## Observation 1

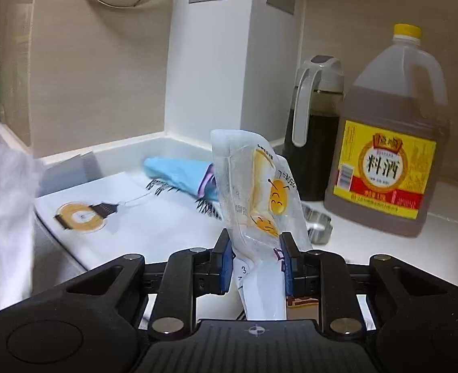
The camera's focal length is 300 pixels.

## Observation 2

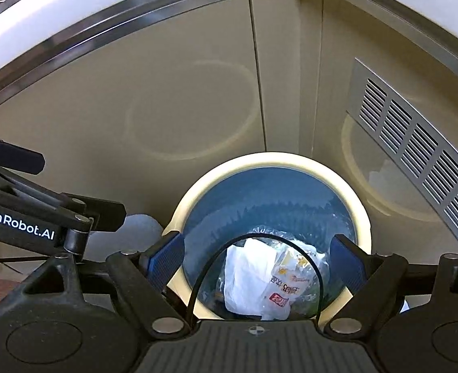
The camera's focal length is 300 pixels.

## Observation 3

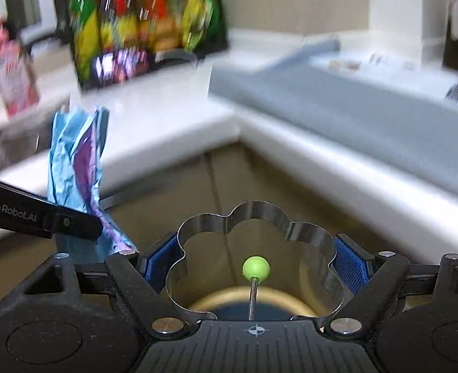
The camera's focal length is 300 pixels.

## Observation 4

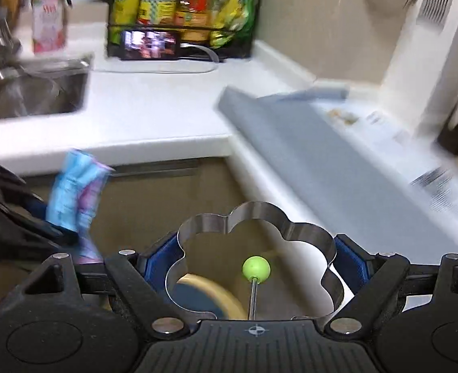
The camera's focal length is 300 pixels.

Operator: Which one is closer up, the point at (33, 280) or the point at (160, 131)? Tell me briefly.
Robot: Closer: the point at (33, 280)
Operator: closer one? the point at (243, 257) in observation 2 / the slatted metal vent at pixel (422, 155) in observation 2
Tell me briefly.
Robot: I'd say the slatted metal vent at pixel (422, 155) in observation 2.
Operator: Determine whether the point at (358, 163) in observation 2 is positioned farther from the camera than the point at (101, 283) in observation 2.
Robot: yes
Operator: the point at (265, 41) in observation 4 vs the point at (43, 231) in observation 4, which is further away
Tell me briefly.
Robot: Farther: the point at (265, 41) in observation 4
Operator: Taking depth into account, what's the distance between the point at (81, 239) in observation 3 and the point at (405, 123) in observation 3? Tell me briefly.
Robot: Somewhere around 33 centimeters.
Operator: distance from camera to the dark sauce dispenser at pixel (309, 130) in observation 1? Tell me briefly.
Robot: I'd estimate 37 centimeters.
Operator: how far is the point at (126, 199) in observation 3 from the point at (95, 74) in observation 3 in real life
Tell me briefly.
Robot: Somewhere around 40 centimeters.
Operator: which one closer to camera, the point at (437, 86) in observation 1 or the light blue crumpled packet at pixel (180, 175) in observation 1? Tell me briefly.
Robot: the point at (437, 86) in observation 1
